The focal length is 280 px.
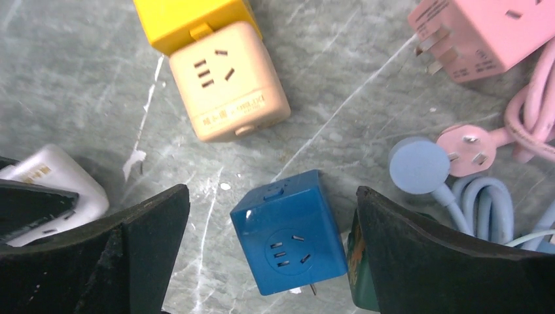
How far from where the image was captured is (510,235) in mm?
194

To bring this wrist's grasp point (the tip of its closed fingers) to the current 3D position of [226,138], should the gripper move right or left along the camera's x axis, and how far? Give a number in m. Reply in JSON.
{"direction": "left", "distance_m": 0.032}

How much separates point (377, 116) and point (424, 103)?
3.4cm

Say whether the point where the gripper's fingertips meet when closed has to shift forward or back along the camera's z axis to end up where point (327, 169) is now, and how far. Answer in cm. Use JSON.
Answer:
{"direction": "forward", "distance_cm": 7.5}

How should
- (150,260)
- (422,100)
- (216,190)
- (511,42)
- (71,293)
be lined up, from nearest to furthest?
(71,293) → (150,260) → (511,42) → (422,100) → (216,190)

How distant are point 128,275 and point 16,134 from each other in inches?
10.03

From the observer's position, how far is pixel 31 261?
56mm

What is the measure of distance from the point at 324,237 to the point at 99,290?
120mm

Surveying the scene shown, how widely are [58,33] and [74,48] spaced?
1.8 centimetres

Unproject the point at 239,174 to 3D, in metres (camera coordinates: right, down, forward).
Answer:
(-0.036, 0.015, 0.233)

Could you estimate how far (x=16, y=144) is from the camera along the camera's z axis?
253 mm

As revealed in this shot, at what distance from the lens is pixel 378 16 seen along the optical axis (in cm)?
20.5

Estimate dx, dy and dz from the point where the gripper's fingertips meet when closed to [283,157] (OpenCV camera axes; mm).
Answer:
(6, -17, 78)

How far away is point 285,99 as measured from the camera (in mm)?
185

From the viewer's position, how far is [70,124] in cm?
24.5

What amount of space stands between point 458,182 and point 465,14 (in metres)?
0.113

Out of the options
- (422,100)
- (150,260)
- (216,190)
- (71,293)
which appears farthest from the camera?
(216,190)

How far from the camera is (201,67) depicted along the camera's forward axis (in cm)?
16.6

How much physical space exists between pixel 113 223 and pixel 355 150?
172mm

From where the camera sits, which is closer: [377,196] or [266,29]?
[377,196]

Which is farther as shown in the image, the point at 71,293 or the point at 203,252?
the point at 203,252

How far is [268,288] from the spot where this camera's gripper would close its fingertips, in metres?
0.072

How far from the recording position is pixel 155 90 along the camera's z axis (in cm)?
23.2

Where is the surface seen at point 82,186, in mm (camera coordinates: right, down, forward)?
(-139, 22, 194)

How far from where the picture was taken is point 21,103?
0.247 metres

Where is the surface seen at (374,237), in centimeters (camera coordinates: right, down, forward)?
(3.9, 3.5, 12.0)

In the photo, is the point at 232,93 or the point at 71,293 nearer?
the point at 71,293
